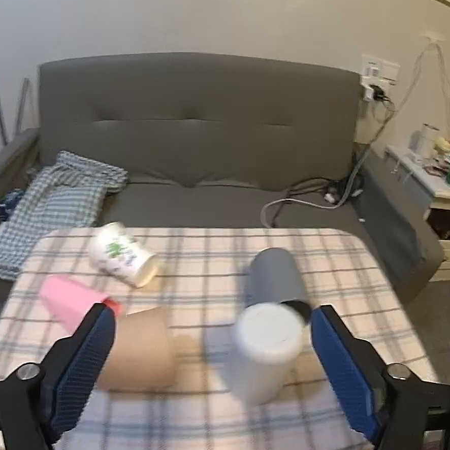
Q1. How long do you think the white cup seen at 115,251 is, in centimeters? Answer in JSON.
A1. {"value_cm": 10.4}

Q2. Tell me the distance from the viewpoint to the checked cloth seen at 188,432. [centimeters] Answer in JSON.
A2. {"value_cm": 26.6}

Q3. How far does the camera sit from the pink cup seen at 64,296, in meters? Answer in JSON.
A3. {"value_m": 0.335}

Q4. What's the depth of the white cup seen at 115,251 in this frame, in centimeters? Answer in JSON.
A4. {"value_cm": 40.6}

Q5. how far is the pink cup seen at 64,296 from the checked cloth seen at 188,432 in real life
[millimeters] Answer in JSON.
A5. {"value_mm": 207}

